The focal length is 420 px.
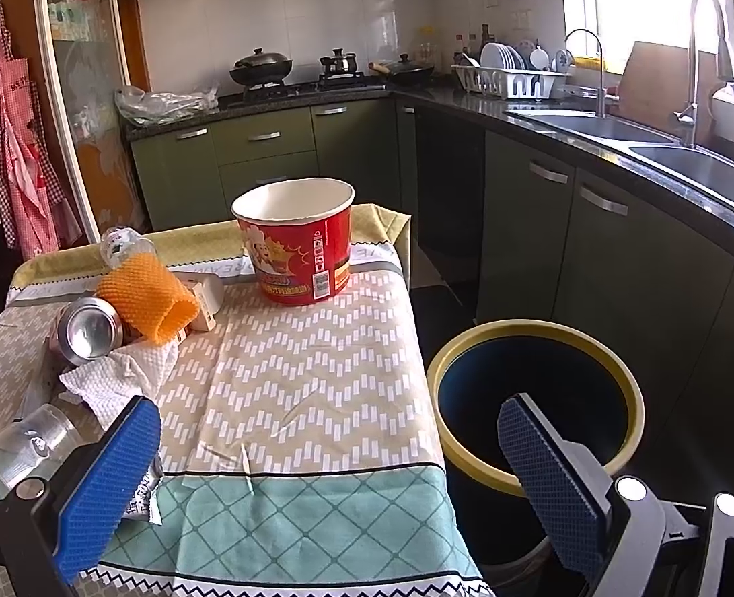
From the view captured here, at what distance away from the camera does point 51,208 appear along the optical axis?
1149mm

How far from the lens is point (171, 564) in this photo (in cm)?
20.1

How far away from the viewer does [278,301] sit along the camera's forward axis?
17.48 inches

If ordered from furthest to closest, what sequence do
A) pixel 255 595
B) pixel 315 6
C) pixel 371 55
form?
pixel 371 55
pixel 315 6
pixel 255 595

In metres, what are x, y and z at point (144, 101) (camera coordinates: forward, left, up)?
(1.523, 0.983, 0.889)

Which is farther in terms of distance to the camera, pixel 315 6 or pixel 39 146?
pixel 315 6

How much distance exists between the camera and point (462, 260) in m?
1.432

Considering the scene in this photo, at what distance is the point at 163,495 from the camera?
0.246 metres

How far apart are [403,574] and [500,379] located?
310 mm

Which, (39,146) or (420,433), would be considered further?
(39,146)

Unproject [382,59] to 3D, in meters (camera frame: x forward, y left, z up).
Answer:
(2.076, -0.117, 1.344)

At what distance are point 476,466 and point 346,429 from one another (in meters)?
0.112

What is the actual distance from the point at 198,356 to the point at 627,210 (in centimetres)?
67.8

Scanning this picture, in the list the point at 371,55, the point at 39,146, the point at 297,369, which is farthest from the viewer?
the point at 371,55

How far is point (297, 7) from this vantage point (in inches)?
72.49

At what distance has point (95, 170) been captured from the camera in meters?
1.292

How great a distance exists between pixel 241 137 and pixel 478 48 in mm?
1223

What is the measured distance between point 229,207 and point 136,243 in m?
1.478

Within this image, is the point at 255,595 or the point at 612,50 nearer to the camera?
the point at 255,595

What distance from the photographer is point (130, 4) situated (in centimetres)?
153.8

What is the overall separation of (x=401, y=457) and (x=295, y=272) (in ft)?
0.714

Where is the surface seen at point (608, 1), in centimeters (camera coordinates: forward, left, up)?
(105.5, -94.5, 108.0)

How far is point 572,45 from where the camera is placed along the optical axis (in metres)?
1.213
